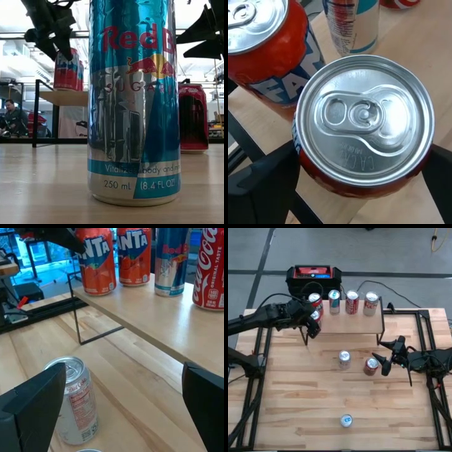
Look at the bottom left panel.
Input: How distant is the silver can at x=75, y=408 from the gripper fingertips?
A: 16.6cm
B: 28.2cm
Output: A
